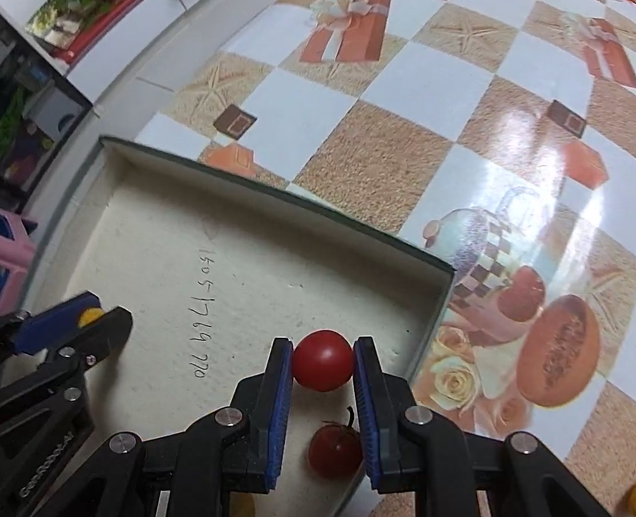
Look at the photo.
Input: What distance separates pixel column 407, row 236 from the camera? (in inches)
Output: Estimated at 6 inches.
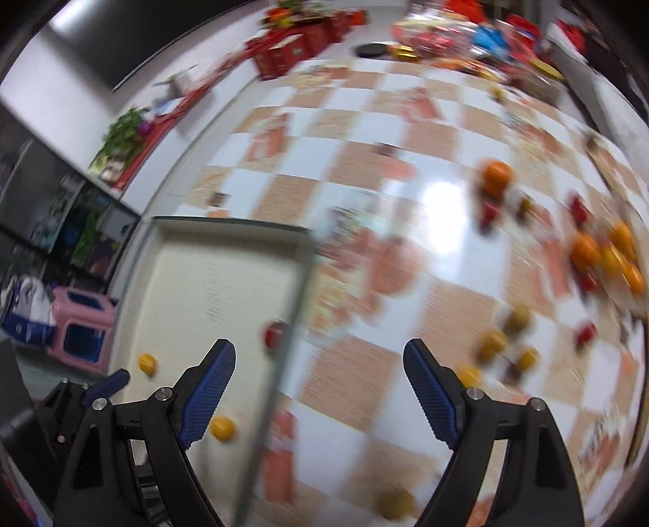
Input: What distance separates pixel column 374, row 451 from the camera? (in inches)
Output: Estimated at 6 inches.
